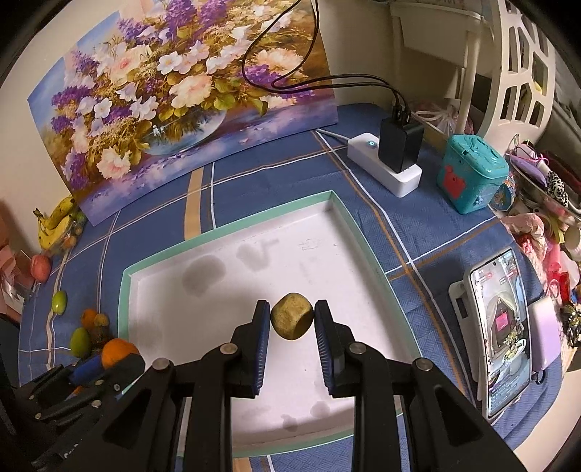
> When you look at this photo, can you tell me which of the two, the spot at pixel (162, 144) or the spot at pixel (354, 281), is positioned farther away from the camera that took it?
spot at pixel (162, 144)
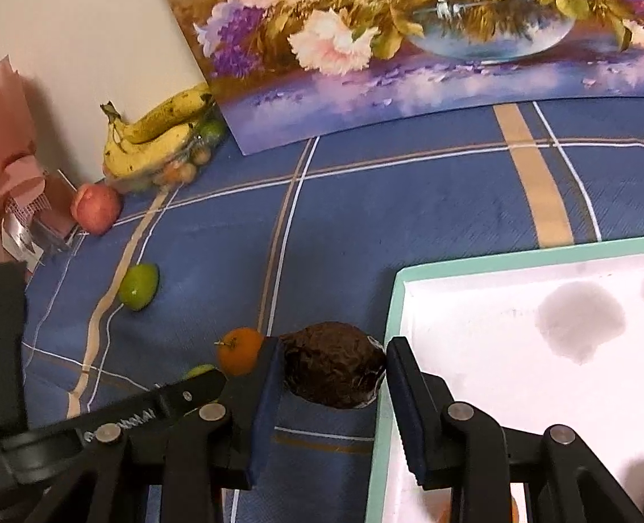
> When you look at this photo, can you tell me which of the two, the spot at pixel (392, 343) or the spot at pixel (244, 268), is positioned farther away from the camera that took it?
spot at pixel (244, 268)
